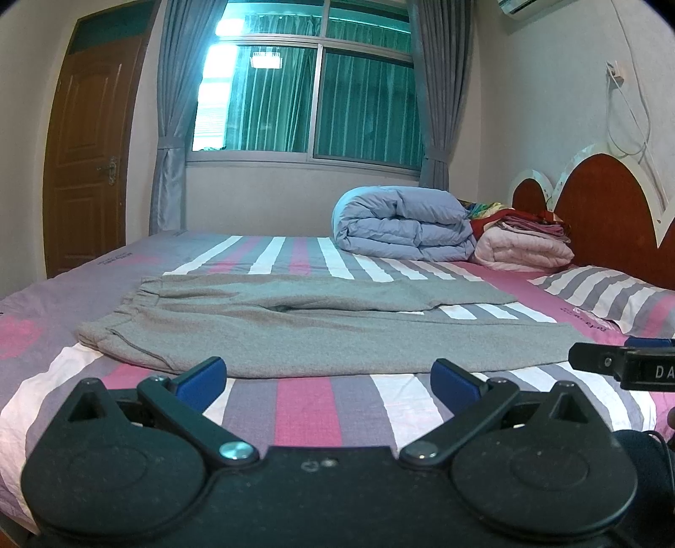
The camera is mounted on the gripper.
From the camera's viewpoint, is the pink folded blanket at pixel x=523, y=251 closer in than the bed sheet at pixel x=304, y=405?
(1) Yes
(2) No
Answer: (2) No
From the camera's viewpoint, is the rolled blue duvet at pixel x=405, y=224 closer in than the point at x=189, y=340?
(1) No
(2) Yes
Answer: (1) No
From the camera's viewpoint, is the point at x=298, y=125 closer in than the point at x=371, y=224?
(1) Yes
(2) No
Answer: (2) No
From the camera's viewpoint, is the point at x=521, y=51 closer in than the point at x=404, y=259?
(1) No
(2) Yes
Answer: (1) No
